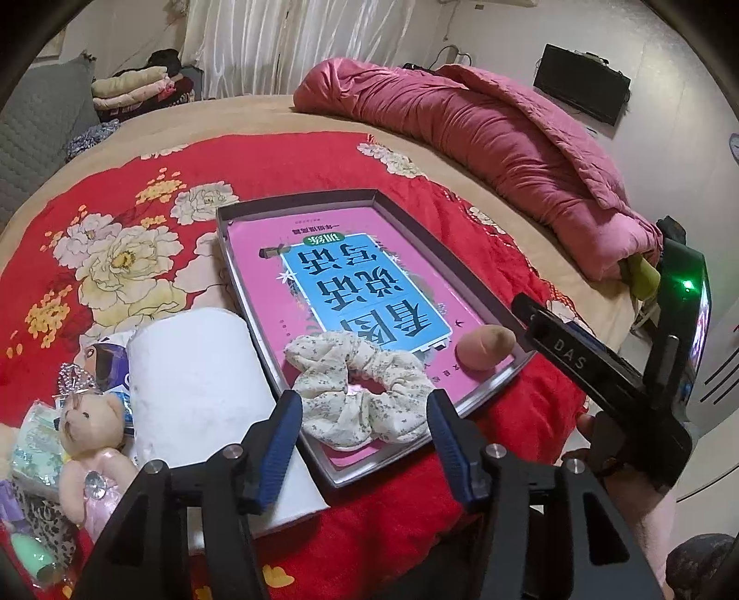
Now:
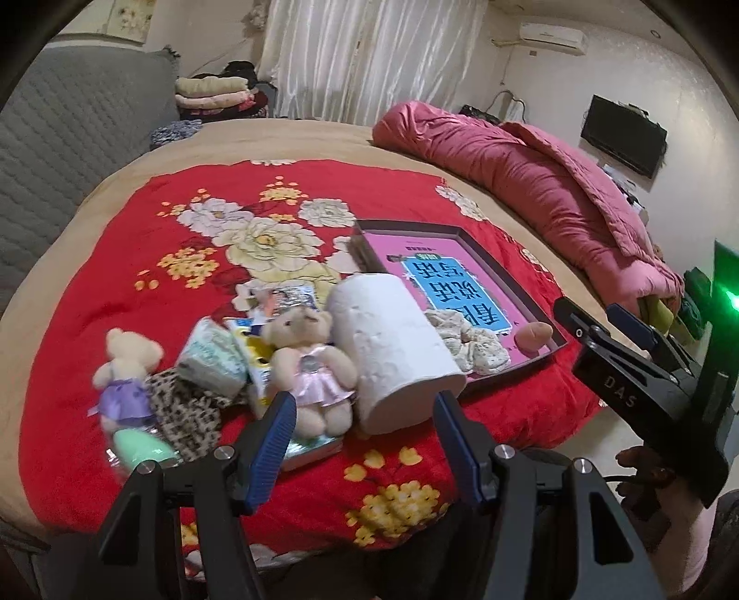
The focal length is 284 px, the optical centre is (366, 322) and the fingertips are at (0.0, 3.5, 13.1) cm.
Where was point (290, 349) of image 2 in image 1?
[74, 462]
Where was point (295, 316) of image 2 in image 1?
[67, 417]
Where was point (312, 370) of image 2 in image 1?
[97, 495]
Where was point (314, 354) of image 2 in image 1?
[98, 470]
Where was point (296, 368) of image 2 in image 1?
[81, 492]
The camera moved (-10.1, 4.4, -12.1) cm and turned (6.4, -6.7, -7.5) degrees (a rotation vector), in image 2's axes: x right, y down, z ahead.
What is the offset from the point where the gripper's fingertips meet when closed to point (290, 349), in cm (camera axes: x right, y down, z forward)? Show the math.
Same point in image 1: (74, 462)
Lens distortion: too large to triangulate
Depth by eye ≈ 20.4 cm
Right of the camera = (x − centre x) × depth / focal length = (290 − 366) × 20.4 / 284 = -5.5 cm
Down from the camera = (y − centre y) × depth / focal length = (349 − 322) × 20.4 / 284 = 1.9 cm
From the fingertips = (right, down, depth) − fingertips = (-5.5, 1.9, 20.4) − (0.0, 3.5, 13.1) = (-5.5, -1.6, 7.3) cm
If I closed now, would that point be between the fingertips? no
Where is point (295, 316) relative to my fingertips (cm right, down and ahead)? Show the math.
Same point in image 1: (67, 417)
Lens distortion: too large to triangulate
Depth by eye ≈ 21.0 cm
Right of the camera = (x − centre x) × depth / focal length = (295 − 366) × 21.0 / 284 = -5.2 cm
Down from the camera = (y − centre y) × depth / focal length = (316 − 322) × 21.0 / 284 = -0.4 cm
From the fingertips = (right, down, depth) − fingertips = (-5.2, -0.4, 21.0) − (0.0, 3.5, 13.1) = (-5.2, -3.9, 7.9) cm
If I closed now, would that point be between the fingertips? no
